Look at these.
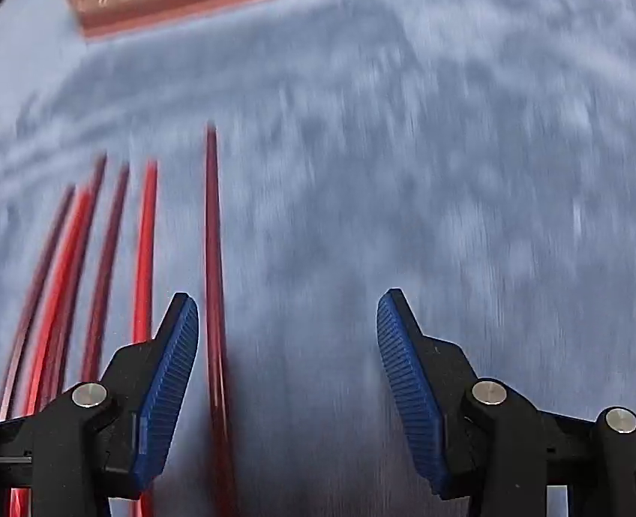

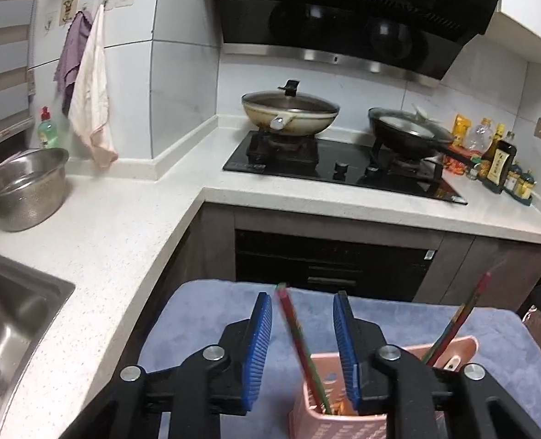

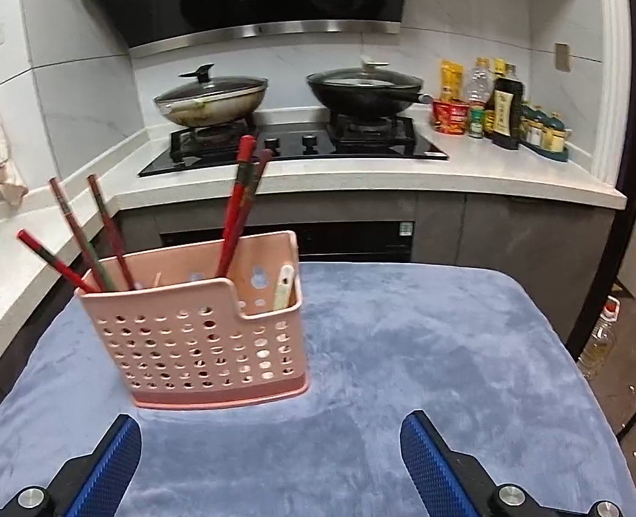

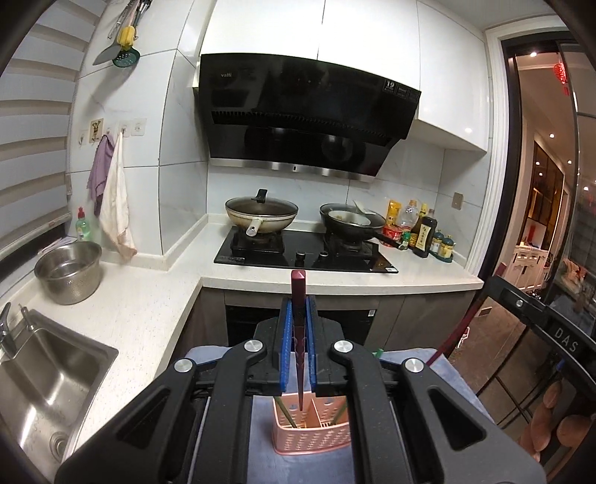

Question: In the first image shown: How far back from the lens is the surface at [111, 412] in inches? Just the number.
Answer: 3.0

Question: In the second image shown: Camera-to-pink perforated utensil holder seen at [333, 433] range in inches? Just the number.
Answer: 7.7

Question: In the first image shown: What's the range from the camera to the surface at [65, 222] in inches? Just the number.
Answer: 8.0

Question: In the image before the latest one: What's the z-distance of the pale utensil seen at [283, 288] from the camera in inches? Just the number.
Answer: 13.5

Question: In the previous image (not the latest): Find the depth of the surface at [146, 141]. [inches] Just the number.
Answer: 48.8

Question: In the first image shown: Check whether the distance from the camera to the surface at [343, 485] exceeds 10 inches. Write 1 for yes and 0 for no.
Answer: 0

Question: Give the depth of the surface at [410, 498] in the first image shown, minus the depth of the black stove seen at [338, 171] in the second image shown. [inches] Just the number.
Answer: -26.5

